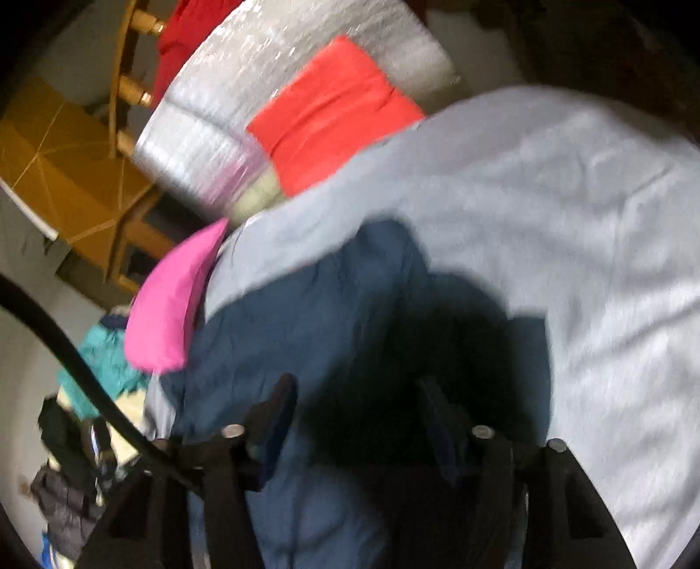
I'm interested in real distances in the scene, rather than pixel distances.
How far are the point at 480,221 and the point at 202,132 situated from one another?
88.2cm

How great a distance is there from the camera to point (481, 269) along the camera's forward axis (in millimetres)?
193

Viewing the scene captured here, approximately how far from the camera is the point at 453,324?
163 millimetres

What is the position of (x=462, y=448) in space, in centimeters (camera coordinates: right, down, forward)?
(3.3, 4.3, 7.0)

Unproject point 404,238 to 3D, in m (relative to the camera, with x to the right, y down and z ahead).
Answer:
(0.039, -0.055, 0.207)

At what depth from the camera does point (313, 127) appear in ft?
1.768

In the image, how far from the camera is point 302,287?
23.8 centimetres

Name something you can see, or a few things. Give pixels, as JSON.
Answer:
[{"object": "black cable", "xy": [65, 345]}]

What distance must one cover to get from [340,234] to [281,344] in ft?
0.685

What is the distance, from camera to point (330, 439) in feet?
0.504

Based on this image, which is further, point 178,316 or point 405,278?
point 178,316

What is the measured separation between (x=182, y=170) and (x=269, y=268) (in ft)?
2.155

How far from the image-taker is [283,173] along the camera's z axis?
621 millimetres

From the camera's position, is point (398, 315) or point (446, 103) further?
point (446, 103)

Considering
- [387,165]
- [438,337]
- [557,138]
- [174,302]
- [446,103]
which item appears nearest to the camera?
[438,337]

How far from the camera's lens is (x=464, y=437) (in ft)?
0.243

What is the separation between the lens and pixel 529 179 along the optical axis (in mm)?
195

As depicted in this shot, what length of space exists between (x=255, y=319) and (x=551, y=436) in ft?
0.824
